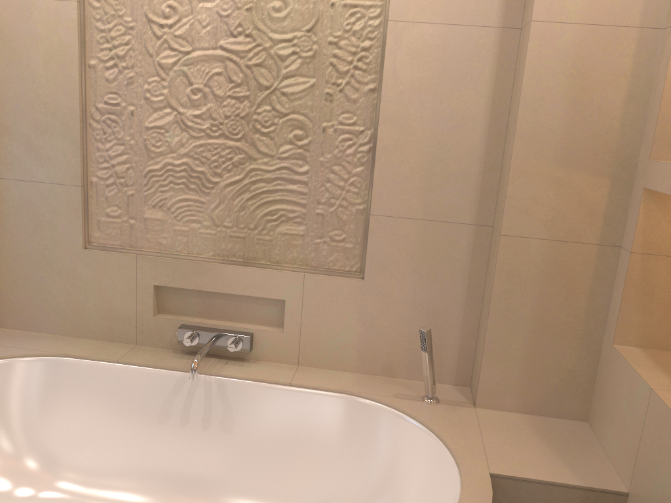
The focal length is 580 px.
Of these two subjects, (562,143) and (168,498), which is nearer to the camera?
(562,143)

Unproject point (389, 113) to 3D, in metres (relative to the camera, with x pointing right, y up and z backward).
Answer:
(0.18, 0.46, -1.95)

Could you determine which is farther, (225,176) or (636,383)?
(225,176)

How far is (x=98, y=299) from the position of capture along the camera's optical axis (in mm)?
2236

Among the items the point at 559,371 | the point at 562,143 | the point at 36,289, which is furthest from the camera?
the point at 36,289

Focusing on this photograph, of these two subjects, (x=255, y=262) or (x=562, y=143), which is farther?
(x=255, y=262)

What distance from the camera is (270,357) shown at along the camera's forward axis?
2198 mm

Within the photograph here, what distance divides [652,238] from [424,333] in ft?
2.41

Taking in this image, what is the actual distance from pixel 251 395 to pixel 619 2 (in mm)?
1694

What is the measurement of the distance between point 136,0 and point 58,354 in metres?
1.29

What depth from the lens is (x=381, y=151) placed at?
198 cm

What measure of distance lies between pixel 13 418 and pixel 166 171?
103 cm

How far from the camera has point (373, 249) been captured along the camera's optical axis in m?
2.06

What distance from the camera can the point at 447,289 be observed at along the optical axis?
2054 millimetres

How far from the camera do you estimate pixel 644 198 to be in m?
1.69

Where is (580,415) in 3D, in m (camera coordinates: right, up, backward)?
(0.82, -0.55, -1.94)

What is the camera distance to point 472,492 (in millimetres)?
1516

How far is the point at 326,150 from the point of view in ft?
6.65

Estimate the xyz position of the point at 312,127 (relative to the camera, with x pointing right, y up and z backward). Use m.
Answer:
(-0.08, 0.43, -2.02)

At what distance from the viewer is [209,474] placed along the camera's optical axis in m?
2.01

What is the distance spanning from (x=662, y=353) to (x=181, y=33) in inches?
73.5

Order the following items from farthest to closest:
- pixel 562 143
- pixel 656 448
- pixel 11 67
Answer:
1. pixel 11 67
2. pixel 562 143
3. pixel 656 448

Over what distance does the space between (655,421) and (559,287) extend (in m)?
0.51
